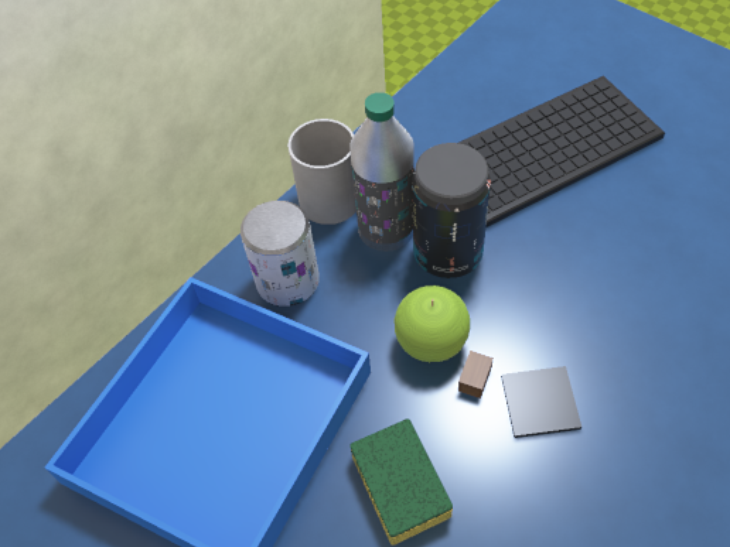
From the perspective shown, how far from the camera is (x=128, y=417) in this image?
0.885 m

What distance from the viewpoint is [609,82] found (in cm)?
111.2

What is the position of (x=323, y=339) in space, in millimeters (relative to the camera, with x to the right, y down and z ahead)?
(-44, 70, 878)

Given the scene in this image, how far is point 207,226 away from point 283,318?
722mm

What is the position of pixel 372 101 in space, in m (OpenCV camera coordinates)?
(0.008, -0.177, 0.834)

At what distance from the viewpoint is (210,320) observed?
3.104 ft

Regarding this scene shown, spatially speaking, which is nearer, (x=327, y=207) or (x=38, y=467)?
(x=38, y=467)

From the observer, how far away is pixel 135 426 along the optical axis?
2.884 feet

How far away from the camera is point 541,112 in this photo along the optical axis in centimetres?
108.4

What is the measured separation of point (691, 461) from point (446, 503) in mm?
259

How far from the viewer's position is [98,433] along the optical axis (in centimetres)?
86.8

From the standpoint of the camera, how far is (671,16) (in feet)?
7.888

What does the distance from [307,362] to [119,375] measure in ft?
0.636

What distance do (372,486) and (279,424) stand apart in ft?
0.426

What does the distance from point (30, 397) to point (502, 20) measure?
39.18 inches

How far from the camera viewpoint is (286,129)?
1604 millimetres

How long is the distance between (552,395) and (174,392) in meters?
0.404

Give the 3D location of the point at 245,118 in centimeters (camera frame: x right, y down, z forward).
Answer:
(-21.4, -28.0, 148.5)

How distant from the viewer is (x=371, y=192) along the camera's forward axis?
2.959 ft
